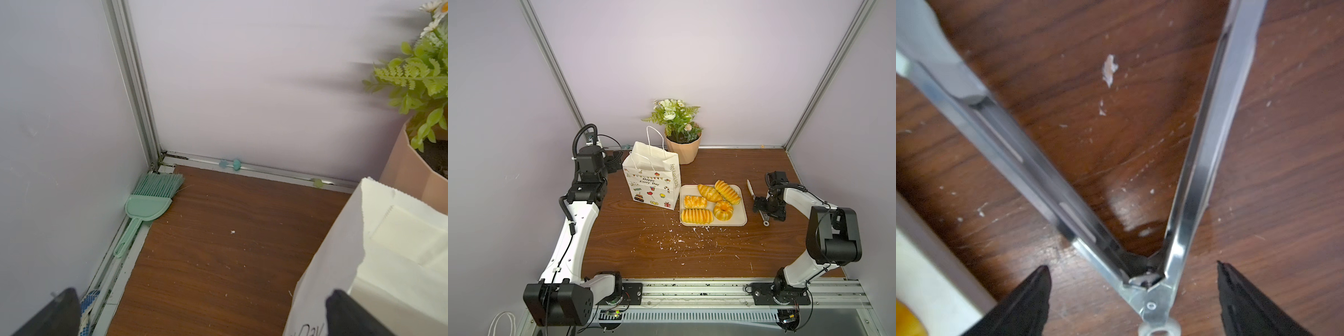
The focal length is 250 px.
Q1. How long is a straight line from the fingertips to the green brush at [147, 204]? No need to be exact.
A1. 18 inches

